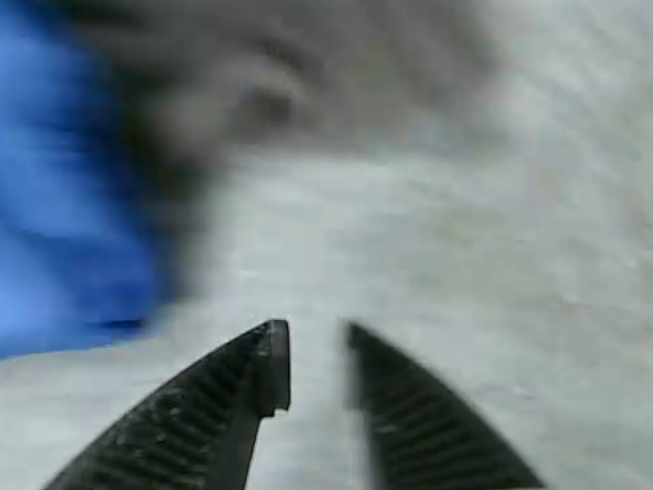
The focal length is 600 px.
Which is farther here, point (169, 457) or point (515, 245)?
point (515, 245)

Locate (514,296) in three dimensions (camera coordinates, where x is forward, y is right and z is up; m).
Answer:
(0.163, 0.050, -0.014)

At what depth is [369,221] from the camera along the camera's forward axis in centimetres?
16.1

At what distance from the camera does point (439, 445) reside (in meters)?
0.091

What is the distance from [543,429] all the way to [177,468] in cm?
11.6

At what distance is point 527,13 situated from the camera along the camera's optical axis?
0.152 m

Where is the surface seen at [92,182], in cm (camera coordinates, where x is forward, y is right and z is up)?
(15.0, -5.9, 1.6)

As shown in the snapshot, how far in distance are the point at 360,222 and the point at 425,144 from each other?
0.087ft

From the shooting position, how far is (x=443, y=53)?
15.4cm

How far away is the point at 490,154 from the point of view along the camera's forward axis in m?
0.158

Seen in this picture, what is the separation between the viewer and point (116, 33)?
15.3cm

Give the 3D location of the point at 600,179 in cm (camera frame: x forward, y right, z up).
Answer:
(15.8, 7.1, 1.7)

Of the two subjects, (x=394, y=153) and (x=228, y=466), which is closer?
(x=228, y=466)

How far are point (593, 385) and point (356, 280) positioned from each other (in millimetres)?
70

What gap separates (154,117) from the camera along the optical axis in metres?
0.157

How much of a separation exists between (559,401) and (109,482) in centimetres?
12.5

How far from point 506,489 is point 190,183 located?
11.0 centimetres

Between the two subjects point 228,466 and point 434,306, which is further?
point 434,306

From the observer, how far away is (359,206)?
0.161 m

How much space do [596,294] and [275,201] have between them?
0.290ft

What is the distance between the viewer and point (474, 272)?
162mm
